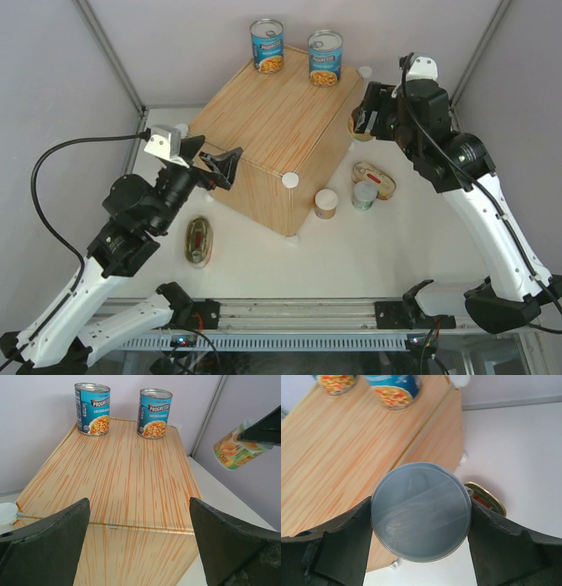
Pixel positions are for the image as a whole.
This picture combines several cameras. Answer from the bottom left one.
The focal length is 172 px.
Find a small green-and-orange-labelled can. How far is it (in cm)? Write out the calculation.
Position in the image: (232, 450)
Edges: (228, 432), (250, 460)
Apparent size = √((250 − 228)² + (460 − 432)²) = 36 px
Real size ≈ 7.0 cm
Depth = focal length × real size ÷ apparent size = 172 × 7.0 ÷ 36 = 33.4 cm
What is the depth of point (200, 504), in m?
0.12
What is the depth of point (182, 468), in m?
0.38
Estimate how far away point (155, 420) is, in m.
0.44
